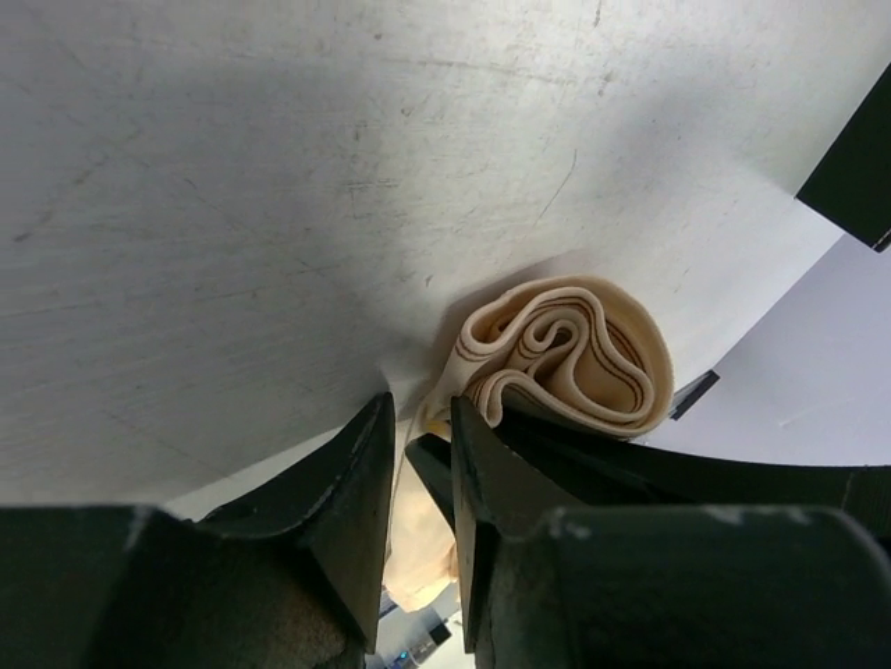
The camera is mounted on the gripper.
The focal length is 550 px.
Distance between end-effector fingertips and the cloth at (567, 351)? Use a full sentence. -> The distance separating the cloth from the fingertips is 4.2 centimeters.
